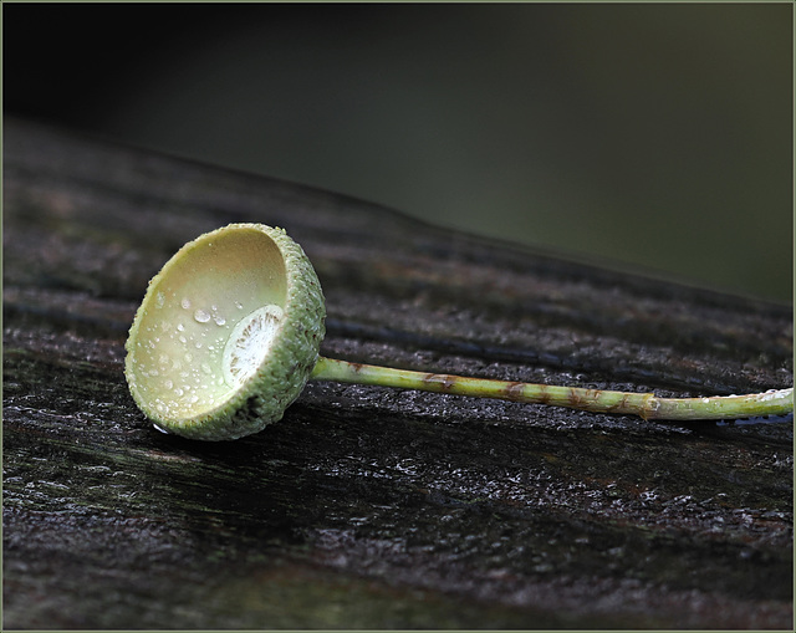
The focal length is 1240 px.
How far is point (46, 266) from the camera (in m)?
0.126
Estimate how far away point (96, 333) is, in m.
0.110
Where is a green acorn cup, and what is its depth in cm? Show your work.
Position in the image: (274, 338)
Opposite edges: (134, 323), (786, 413)
Apparent size = sqrt((786 - 134)^2 + (413 - 323)^2) = 658 px
Physical size ≈ 5.0 cm
Distance = focal length * physical size / apparent size = 1240 * 5.0 / 658 = 9.4 cm
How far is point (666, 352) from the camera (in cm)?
10.8
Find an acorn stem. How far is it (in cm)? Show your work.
Position in the image: (560, 394)
Opposite edges: (310, 376), (791, 409)
Apparent size = sqrt((791 - 310)^2 + (409 - 376)^2) = 482 px
Physical size ≈ 3.7 cm
Distance = focal length * physical size / apparent size = 1240 * 3.7 / 482 = 9.5 cm
